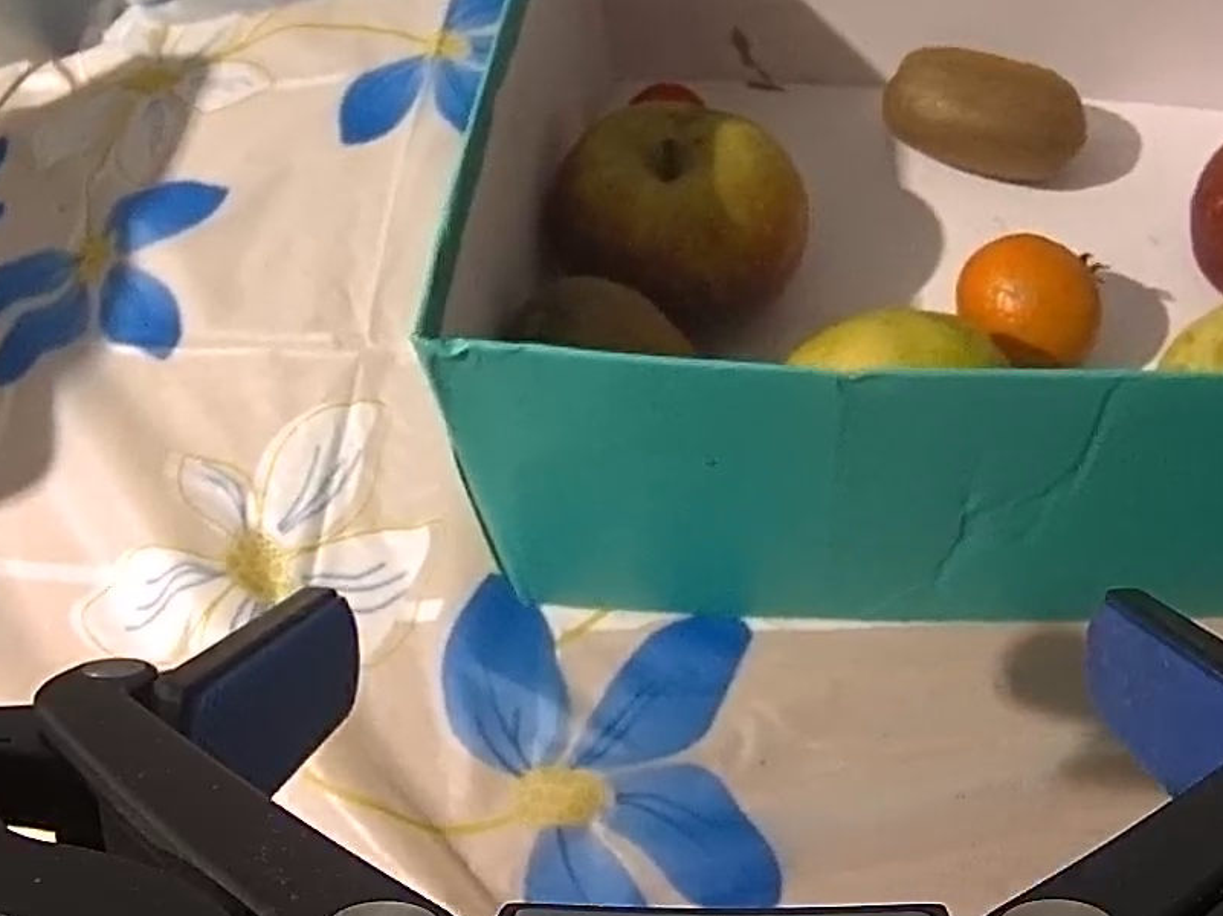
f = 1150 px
Input: Which way do you tap the green-yellow apple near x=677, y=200, left or right in this view, to close the gap between it and the kiwi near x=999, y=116?
Output: right
Input: If the image centre were the origin and the x-axis pointed left, would the kiwi's x value be negative or positive?
Output: negative
